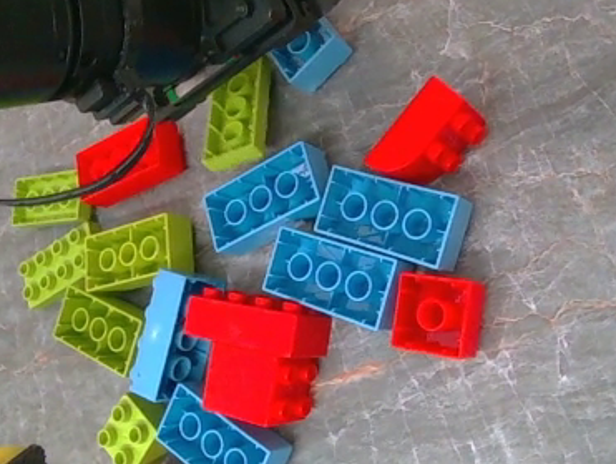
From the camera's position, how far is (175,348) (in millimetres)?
332

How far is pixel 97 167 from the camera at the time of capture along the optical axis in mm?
387

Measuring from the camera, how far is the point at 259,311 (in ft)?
0.98

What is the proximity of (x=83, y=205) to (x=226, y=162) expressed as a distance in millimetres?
113

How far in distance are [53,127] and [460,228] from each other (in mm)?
303

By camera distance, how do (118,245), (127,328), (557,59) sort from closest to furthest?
(557,59), (127,328), (118,245)

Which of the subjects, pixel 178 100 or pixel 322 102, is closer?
pixel 178 100

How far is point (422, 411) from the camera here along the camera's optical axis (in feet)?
0.93

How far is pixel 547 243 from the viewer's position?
0.26 metres

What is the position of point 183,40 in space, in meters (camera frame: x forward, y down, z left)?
(0.236, -0.068, 0.044)

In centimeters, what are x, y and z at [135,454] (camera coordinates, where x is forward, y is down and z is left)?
(34.4, 11.5, 8.9)

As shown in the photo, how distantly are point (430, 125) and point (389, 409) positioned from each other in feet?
0.42

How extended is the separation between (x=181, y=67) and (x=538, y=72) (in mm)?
151

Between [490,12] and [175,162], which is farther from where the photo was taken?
[175,162]

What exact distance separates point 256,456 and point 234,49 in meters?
0.18

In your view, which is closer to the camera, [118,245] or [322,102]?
[322,102]

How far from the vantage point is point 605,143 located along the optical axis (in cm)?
25.6

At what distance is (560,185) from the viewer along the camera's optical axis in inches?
10.39

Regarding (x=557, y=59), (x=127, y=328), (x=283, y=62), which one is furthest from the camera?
(x=127, y=328)

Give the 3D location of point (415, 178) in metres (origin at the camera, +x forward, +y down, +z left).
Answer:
(0.284, -0.023, -0.048)

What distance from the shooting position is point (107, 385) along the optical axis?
388 mm

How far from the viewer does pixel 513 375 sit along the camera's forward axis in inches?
10.35

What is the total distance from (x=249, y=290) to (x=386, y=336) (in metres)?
0.08
